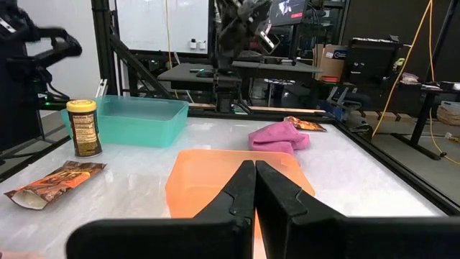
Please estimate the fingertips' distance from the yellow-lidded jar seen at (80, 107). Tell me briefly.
Something like 16 in.
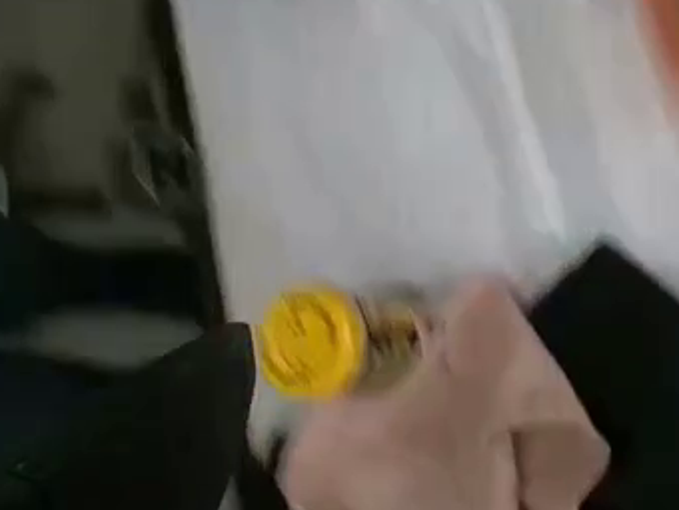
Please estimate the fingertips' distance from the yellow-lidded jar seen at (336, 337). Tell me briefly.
Something like 7 in.
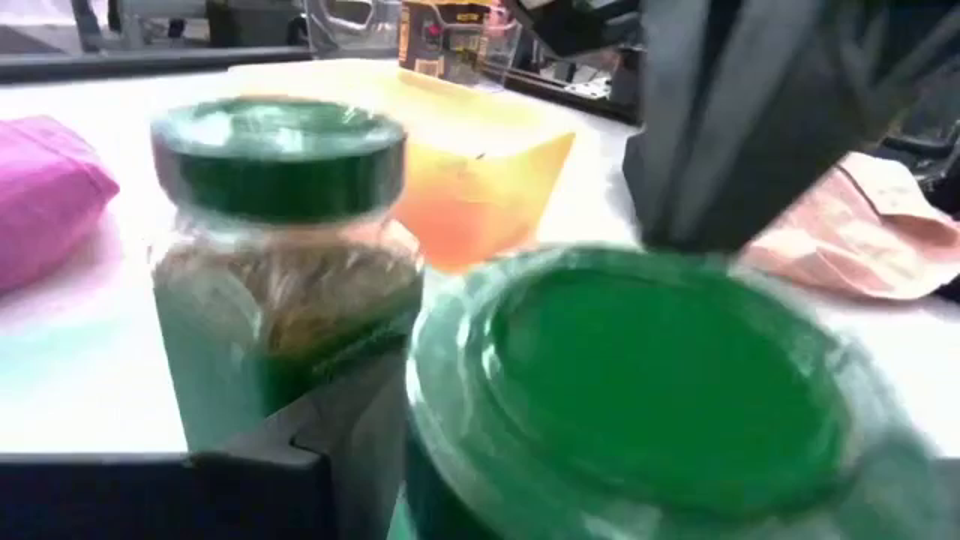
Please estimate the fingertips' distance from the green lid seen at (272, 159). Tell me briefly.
Something like 3 in.
